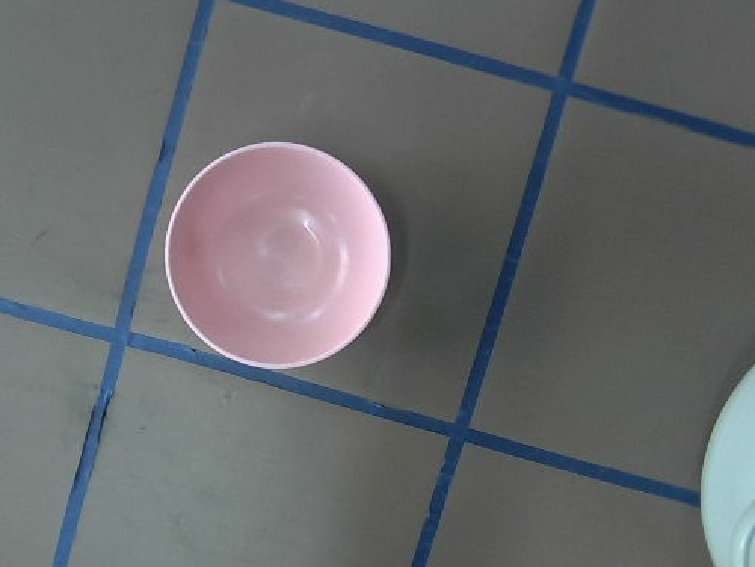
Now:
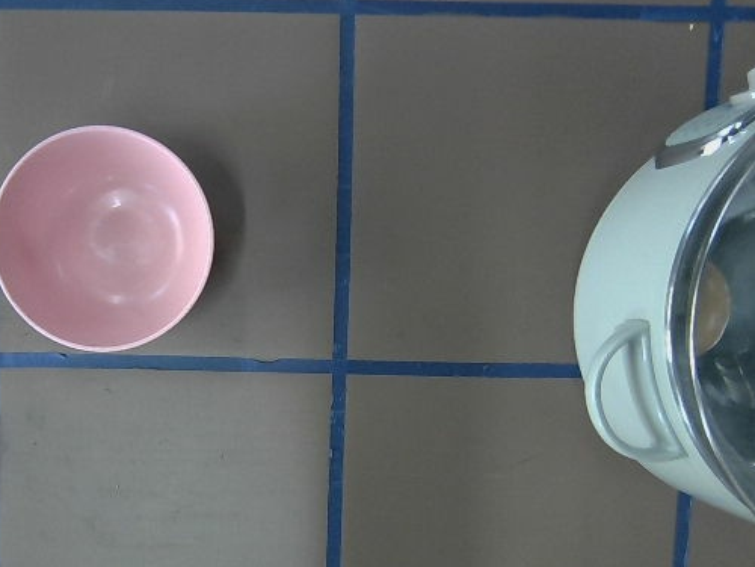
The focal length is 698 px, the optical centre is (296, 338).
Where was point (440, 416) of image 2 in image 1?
[544, 506]
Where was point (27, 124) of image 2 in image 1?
[219, 118]
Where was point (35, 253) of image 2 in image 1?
[199, 248]
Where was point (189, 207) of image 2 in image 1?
[365, 246]
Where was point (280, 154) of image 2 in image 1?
[457, 212]
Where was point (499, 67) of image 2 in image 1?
[695, 182]
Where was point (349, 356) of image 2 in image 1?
[472, 424]
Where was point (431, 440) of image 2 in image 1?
[529, 527]
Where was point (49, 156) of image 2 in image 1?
[245, 161]
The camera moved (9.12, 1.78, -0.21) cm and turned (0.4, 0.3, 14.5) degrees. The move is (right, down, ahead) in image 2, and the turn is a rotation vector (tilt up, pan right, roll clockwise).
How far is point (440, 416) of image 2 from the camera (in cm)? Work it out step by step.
Same point in image 1: (544, 506)
Lens distortion: small
Without the rotation = (544, 506) rotated by (-0.4, -0.3, -14.5) degrees = (575, 444)
Disparity in x = 575 - 440 = 135 px
Pixels from centre = 575 - 296 = 279 px
Depth = (focal length * move right - pixels from centre * move ahead) / disparity = (698 * 9.12 - 279 * (-0.21)) / 135 = (6365.76 - (-58.59)) / 135 = 6424.35 / 135 = 47.6 cm
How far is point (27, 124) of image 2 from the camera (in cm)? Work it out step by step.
Same point in image 1: (219, 118)
Lens distortion: small
Without the rotation = (219, 118) rotated by (-0.4, -0.3, -14.5) degrees = (164, 150)
Disparity in x = 164 - 27 = 137 px
Pixels from centre = 164 - 296 = -132 px
Depth = (focal length * move right - pixels from centre * move ahead) / disparity = (698 * 9.12 - (-132) * (-0.21)) / 137 = (6365.76 - 27.72) / 137 = 6338.04 / 137 = 46.3 cm
